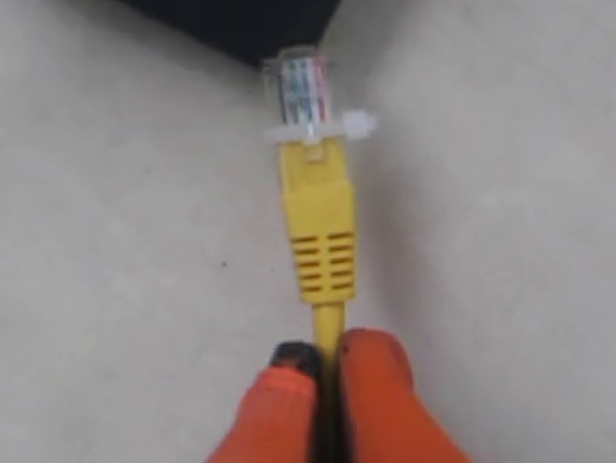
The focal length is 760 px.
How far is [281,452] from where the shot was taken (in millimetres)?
85

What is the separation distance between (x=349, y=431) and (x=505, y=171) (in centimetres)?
8.2

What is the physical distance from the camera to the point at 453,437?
0.165 m

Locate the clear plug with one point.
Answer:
[297,89]

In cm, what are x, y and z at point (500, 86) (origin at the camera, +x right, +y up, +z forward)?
(3.8, 2.9, 15.1)

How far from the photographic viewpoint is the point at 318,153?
0.113 m

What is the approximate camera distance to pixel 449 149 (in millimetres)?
153

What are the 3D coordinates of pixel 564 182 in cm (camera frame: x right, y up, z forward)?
(5.2, 1.0, 15.4)

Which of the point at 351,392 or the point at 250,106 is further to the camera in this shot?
the point at 250,106

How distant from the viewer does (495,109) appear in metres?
0.151

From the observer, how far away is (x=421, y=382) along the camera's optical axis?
6.41 inches

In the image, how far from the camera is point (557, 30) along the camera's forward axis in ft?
0.487

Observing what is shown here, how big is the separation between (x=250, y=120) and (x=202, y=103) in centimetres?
1.0

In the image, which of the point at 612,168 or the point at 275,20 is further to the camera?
the point at 612,168

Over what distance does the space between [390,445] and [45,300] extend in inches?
3.85

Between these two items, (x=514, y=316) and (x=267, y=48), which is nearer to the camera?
(x=267, y=48)

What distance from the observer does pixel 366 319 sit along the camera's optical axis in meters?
0.160

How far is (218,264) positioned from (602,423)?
0.289 ft
